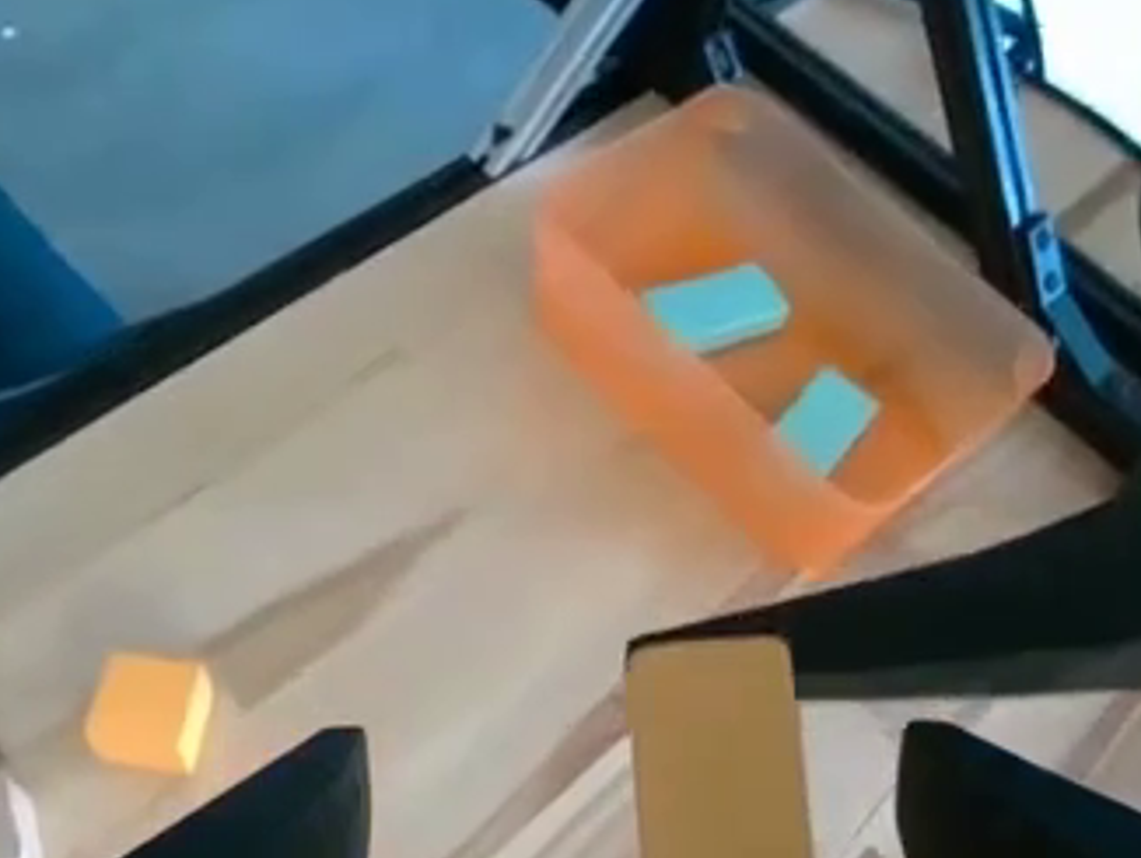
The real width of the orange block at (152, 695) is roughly 1.4 inches.
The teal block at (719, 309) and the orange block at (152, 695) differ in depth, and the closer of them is the orange block.
